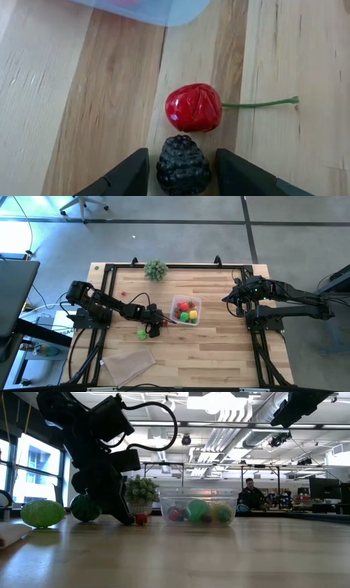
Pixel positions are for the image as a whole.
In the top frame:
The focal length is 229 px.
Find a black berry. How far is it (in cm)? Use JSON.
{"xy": [183, 167], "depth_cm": 9.5}
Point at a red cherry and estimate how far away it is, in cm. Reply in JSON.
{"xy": [194, 108], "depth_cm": 9.8}
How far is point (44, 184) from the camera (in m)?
0.107
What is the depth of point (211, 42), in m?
0.127
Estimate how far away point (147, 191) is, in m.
0.108
